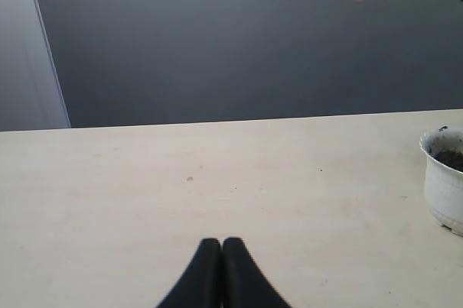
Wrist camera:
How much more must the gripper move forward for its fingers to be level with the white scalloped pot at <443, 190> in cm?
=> 28cm ahead.
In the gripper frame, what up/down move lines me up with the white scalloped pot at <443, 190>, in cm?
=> Move the gripper 10cm down.
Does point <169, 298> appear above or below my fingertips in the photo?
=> In the photo, point <169, 298> is below the fingertips.
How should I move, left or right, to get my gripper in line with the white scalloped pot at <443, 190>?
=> Right, that's it.
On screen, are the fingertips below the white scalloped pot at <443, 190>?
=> Yes.
